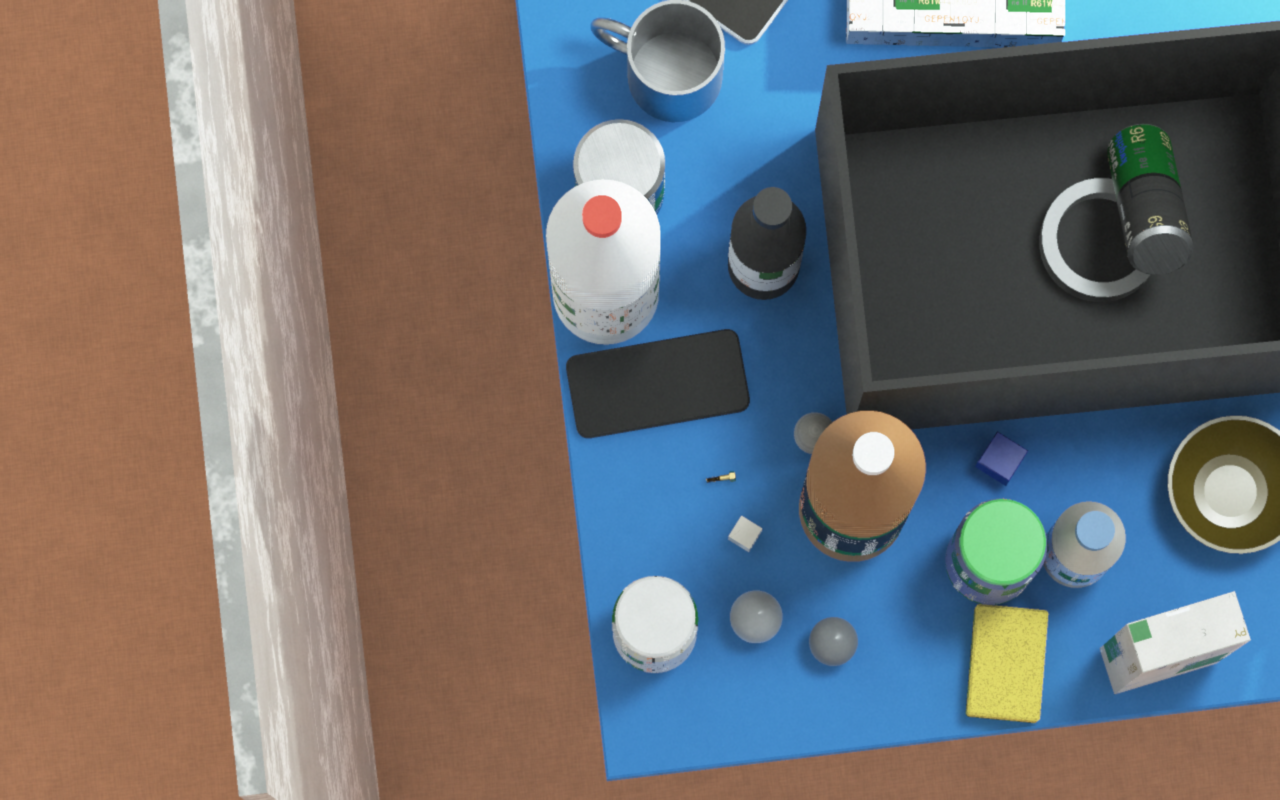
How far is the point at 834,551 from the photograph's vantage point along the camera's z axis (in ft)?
10.59

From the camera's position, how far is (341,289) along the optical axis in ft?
13.96

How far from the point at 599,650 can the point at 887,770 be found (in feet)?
3.20

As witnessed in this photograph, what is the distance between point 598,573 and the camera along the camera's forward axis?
3268mm

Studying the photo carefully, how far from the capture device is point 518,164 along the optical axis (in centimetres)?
427.6

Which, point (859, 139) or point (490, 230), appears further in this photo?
point (490, 230)

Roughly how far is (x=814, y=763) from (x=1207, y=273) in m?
1.03

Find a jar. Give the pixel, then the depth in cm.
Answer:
(996,551), 313.7 cm

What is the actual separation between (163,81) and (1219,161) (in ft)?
4.59

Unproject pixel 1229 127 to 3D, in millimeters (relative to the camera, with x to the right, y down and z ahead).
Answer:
(492, -227, 3325)

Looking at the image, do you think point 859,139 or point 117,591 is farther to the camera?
point 117,591

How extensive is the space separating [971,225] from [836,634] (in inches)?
14.40

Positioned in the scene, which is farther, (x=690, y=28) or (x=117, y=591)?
(x=117, y=591)

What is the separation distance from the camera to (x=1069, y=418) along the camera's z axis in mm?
3288

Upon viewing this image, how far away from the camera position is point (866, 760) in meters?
4.17

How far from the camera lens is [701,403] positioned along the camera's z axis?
328.2 centimetres

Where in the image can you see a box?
[1174, 642]

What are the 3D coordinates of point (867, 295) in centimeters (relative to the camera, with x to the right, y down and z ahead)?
(18.8, -8.7, 330.2)

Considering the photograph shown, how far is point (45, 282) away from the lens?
425.6 centimetres
